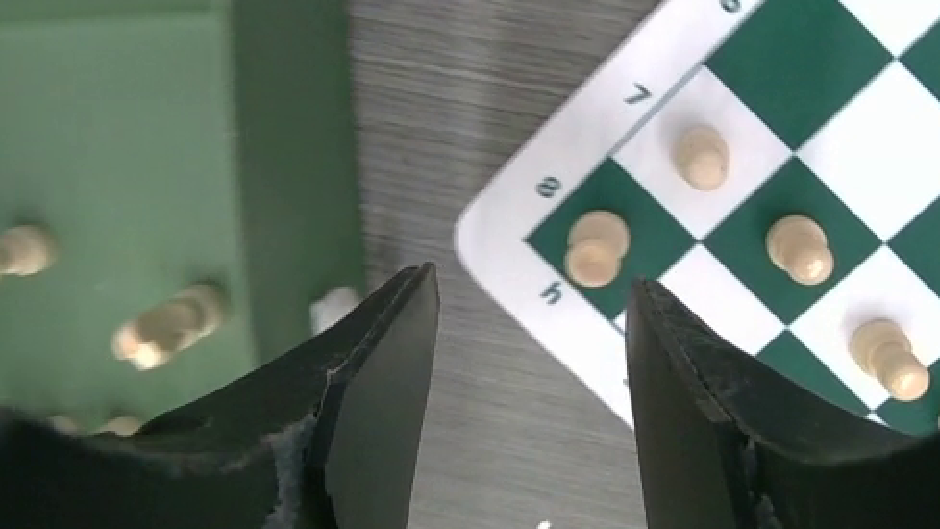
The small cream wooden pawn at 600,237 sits 6.1 centimetres from the gripper's fingertips.
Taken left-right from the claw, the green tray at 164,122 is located 11.7 centimetres left.
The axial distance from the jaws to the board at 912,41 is 8.1 centimetres.
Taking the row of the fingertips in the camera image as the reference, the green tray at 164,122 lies above it.
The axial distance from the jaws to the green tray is 8.9 centimetres.
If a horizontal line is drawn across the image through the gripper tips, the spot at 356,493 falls below it.
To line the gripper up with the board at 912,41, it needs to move 10.3 centimetres right.
